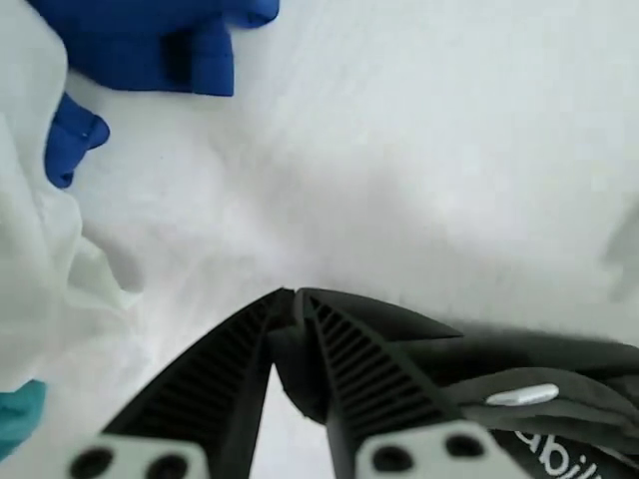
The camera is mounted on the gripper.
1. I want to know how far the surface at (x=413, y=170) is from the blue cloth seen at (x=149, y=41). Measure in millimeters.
About 102 mm.
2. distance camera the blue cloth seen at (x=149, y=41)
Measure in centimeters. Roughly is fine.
About 14 cm.
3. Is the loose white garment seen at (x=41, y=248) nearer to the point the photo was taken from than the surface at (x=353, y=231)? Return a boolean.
True
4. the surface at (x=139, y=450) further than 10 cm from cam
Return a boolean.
False
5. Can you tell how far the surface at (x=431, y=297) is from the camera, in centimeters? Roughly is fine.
About 19 cm.
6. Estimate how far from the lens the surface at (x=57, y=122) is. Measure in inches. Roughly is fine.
About 5 in.
